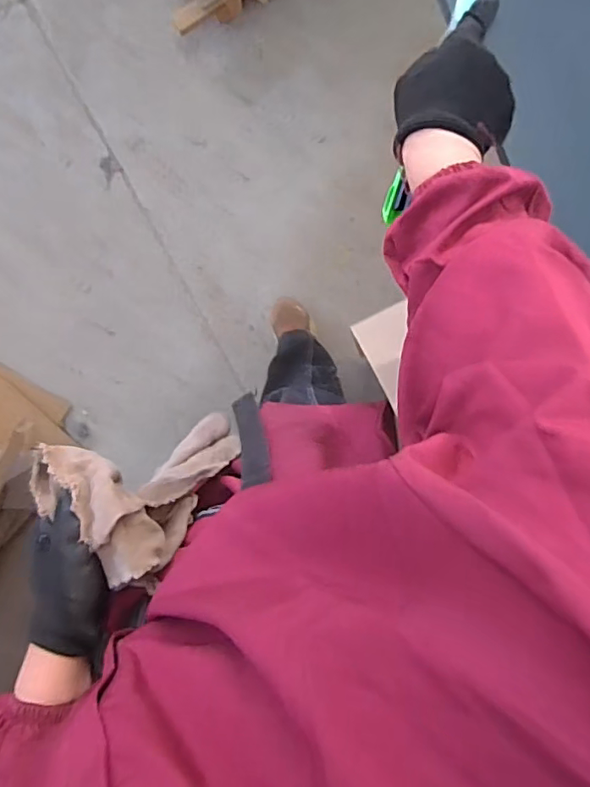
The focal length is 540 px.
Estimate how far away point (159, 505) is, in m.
0.502
